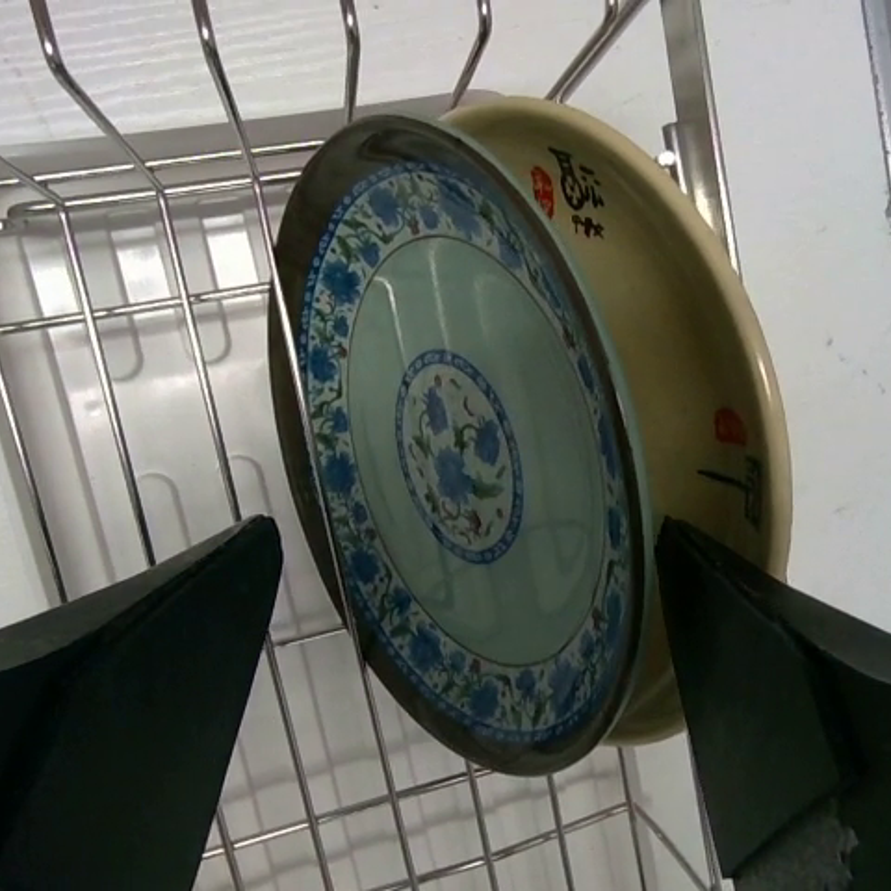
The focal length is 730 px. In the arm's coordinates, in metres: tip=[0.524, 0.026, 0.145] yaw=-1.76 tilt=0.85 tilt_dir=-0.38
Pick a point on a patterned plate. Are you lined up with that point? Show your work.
Patterned plate: at (474, 453)
Spot straight below the gripper: (441, 512)
Gap right in the picture ≈ 0.006 m
Gap up in the picture ≈ 0.016 m
Picture right, in the arm's axes = (cos(yaw), sin(yaw)) = (cos(-1.76), sin(-1.76)) = (-0.188, -0.982)
Picture up, in the arm's axes = (-sin(yaw), cos(yaw)) = (0.982, -0.188)
Move = gap right × picture right + gap up × picture up = 0.006 × (-0.188, -0.982) + 0.016 × (0.982, -0.188) = (0.015, -0.009) m
Goal = tip + move = (0.524, 0.026) + (0.015, -0.009) = (0.539, 0.017) m
Length of the move = √(0.015² + (-0.009)²) = 0.017 m
Lined up (within 0.02 m)? 0.017 < 0.02, so yes
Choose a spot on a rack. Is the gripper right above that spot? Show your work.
Rack: at (71, 385)
Spot straight below the gripper: (441, 512)
Gap right in the picture ≈ -0.114 m
Gap up in the picture ≈ 0.035 m
Picture right, in the arm's axes = (cos(yaw), sin(yaw)) = (cos(-1.76), sin(-1.76)) = (-0.188, -0.982)
Picture up, in the arm's axes = (-sin(yaw), cos(yaw)) = (0.982, -0.188)
Move = gap right × picture right + gap up × picture up = -0.114 × (-0.188, -0.982) + 0.035 × (0.982, -0.188) = (0.056, 0.105) m
Goal = tip + move = (0.524, 0.026) + (0.056, 0.105) = (0.580, 0.131) m
Length of the move = √(0.056² + 0.105²) = 0.119 m
Lined up (within 0.02 m)? 0.119 ≥ 0.02, so no
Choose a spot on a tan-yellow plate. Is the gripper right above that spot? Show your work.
Tan-yellow plate: at (672, 301)
Spot straight below the gripper: (441, 512)
Gap right in the picture ≈ 0.033 m
Gap up in the picture ≈ 0.046 m
Picture right, in the arm's axes = (cos(yaw), sin(yaw)) = (cos(-1.76), sin(-1.76)) = (-0.188, -0.982)
Picture up, in the arm's axes = (-sin(yaw), cos(yaw)) = (0.982, -0.188)
Move = gap right × picture right + gap up × picture up = 0.033 × (-0.188, -0.982) + 0.046 × (0.982, -0.188) = (0.039, -0.041) m
Goal = tip + move = (0.524, 0.026) + (0.039, -0.041) = (0.563, -0.015) m
Length of the move = √(0.039² + (-0.041)²) = 0.057 m
Lined up (within 0.02 m)? 0.057 ≥ 0.02, so no
